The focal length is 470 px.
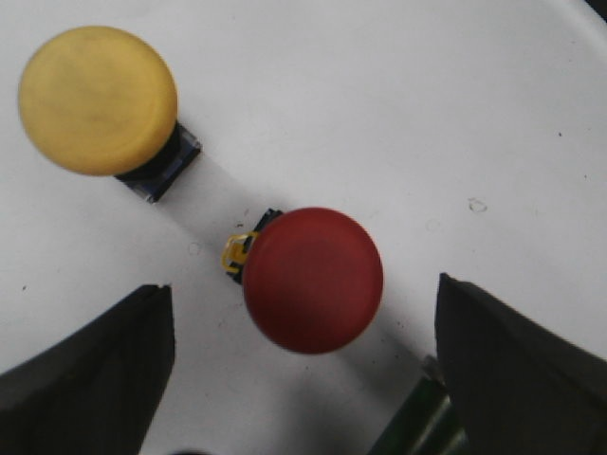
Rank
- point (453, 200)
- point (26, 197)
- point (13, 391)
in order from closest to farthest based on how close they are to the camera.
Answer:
1. point (13, 391)
2. point (26, 197)
3. point (453, 200)

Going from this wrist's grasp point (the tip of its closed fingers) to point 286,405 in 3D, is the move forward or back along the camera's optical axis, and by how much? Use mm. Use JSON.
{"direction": "forward", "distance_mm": 75}

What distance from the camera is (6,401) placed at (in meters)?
0.06

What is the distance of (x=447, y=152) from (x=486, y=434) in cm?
14.2

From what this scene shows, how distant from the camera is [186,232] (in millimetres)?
191

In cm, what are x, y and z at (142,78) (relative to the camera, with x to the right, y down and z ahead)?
(-4.1, -3.3, 11.8)

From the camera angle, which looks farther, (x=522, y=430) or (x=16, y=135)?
(x=16, y=135)

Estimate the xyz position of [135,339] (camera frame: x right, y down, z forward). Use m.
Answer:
(-0.033, 0.026, 0.092)

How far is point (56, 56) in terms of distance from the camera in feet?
0.38

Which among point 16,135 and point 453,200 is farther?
point 453,200

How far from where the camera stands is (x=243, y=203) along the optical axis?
0.20 metres

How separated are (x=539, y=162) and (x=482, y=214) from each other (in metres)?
0.04

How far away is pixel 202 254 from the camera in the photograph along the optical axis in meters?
0.19

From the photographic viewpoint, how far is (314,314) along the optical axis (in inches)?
4.80

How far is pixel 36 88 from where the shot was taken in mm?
114

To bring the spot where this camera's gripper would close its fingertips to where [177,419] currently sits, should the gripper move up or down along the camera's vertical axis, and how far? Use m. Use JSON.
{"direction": "down", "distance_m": 0.050}

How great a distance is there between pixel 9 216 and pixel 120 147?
0.09 metres

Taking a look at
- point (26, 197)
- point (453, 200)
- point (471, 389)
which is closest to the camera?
point (471, 389)

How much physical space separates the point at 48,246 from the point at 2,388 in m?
0.13

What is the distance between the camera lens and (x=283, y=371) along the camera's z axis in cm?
19.3

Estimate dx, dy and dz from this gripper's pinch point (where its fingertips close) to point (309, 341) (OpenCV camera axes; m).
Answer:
(0.002, 0.001, 0.005)

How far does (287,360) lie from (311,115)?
4.11 inches

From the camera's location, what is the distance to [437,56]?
216mm

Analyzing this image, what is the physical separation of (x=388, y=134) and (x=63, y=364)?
0.542ft

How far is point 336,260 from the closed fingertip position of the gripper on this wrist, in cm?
2.2

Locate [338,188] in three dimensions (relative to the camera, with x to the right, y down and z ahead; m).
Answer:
(0.015, -0.009, 0.203)

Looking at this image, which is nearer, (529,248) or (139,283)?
(139,283)
